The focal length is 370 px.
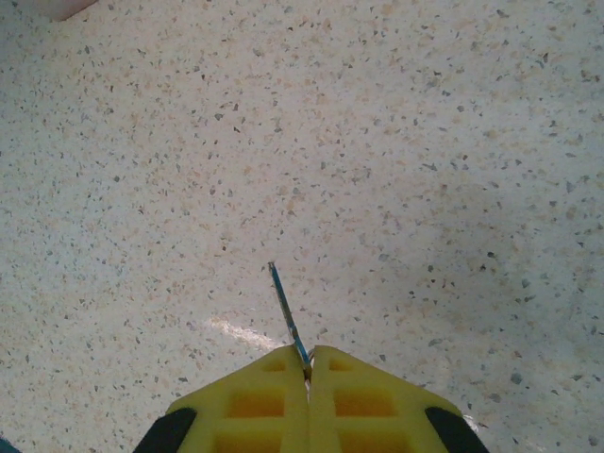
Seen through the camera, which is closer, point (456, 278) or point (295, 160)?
point (456, 278)

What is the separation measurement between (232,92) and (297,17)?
42 mm

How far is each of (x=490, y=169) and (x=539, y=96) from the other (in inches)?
1.09

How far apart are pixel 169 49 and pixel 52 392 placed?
8.41 inches

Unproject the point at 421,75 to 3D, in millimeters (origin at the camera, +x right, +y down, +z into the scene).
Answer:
(44, -58, 136)

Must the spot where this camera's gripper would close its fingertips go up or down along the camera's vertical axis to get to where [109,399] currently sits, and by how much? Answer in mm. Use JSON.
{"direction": "down", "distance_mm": 61}

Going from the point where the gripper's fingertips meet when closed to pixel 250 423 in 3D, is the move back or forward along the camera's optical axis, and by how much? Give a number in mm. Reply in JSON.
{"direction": "back", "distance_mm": 33}

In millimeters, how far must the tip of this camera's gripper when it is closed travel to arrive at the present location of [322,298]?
63

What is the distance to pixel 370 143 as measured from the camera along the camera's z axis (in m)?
0.14

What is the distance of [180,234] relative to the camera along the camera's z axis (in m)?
0.18

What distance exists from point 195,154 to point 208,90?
0.03m

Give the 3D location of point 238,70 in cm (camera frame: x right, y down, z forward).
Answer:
(-2.9, -7.2, 16.6)

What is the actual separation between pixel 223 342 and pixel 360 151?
4.25 inches

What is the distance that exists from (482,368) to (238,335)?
4.05 inches

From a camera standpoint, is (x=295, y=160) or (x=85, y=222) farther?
(x=85, y=222)

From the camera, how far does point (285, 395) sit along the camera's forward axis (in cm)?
6.9

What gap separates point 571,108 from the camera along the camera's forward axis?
0.12m

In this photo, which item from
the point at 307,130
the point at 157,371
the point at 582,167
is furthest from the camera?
the point at 157,371

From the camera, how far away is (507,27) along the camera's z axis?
0.411ft

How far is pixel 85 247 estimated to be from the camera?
208 mm

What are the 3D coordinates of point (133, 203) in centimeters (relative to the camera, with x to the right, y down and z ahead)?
(-8.9, -1.4, 19.3)

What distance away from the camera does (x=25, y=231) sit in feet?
0.75

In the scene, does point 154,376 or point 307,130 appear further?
point 154,376

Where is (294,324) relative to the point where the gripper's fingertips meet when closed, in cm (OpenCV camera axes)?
(-0.5, 0.6, 6.7)

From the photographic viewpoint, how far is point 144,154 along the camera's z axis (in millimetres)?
189

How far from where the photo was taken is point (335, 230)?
5.97 inches

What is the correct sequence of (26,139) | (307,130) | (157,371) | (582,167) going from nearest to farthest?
(582,167) < (307,130) < (157,371) < (26,139)
